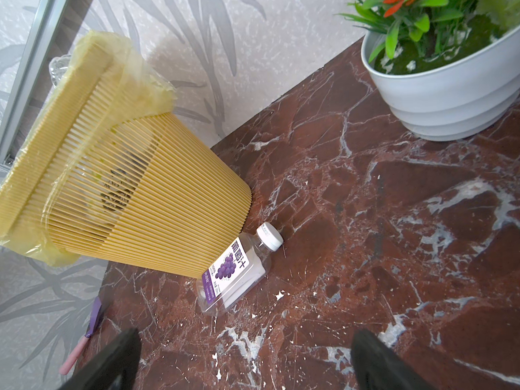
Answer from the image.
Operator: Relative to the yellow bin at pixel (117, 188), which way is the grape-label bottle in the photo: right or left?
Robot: right
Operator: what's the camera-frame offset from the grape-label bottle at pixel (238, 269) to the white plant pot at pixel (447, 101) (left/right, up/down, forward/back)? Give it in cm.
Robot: right by 18.4 centimetres, up by 17.1 centimetres and back by 13.6 centimetres
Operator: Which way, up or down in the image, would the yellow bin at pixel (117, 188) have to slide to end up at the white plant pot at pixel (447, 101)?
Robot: up
